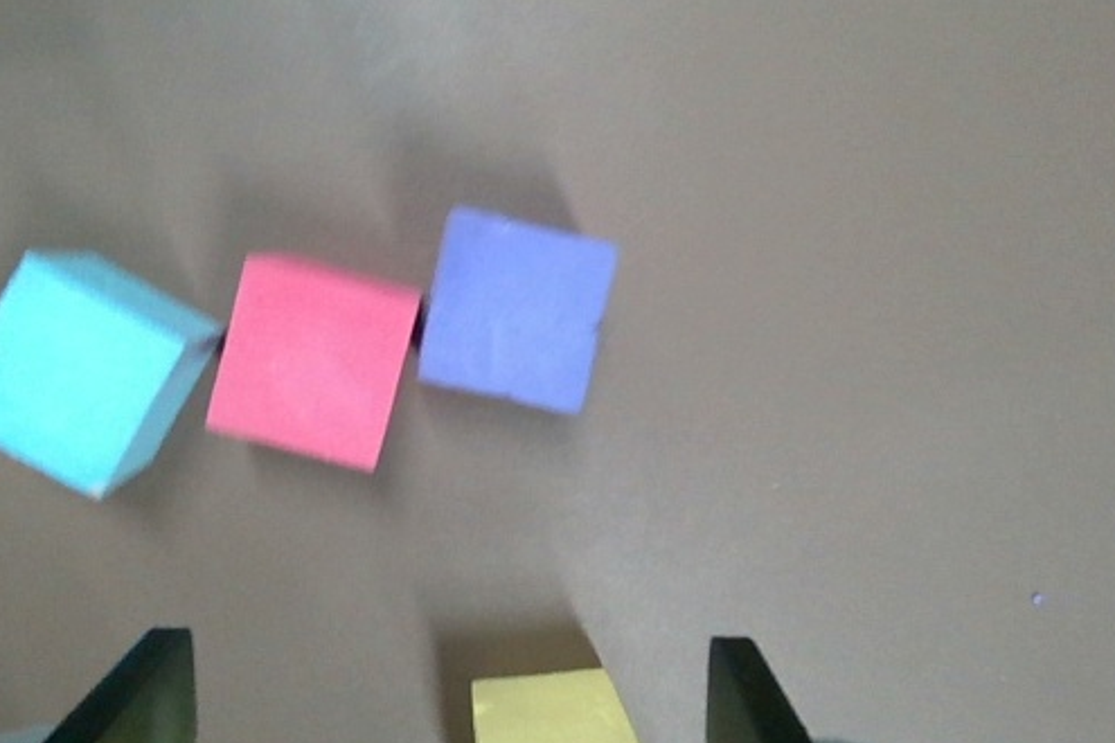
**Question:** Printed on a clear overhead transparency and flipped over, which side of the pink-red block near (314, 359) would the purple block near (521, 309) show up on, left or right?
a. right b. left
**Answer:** b.

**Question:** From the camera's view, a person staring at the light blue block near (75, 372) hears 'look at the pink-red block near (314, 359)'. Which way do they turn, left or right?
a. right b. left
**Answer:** a.

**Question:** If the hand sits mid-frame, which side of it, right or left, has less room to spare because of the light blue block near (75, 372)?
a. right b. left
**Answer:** b.

